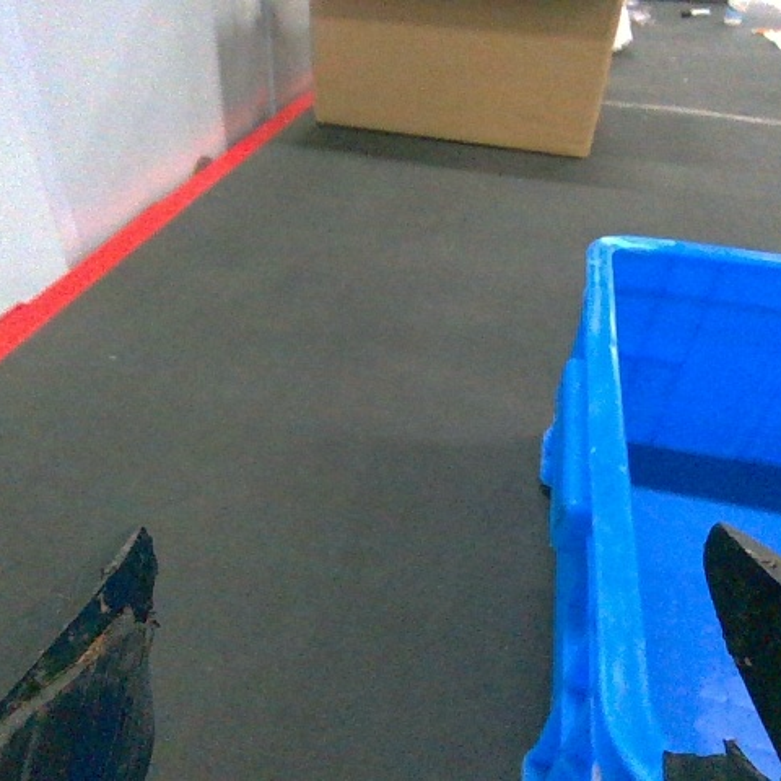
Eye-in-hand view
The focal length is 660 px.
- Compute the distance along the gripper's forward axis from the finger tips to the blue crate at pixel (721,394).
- About 31.7 cm along the axis.
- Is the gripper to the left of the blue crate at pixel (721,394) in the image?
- yes
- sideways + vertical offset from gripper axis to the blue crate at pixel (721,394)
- Move 23.0 cm right and 15.4 cm down.
